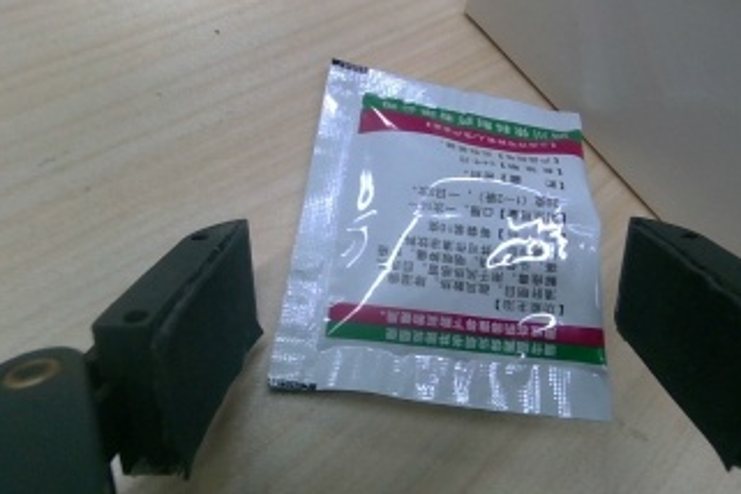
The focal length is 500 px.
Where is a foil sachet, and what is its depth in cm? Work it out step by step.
Position in the image: (448, 245)
Endpoints: (301, 224), (598, 254)
Apparent span = √((598 − 301)² + (254 − 224)²) = 299 px
Actual span ≈ 6.9 cm
Distance from the camera = focal length × actual span ÷ apparent span = 500 × 6.9 ÷ 299 = 11.5 cm
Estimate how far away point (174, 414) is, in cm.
6.3
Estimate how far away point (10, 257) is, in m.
0.102
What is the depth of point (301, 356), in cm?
10.2
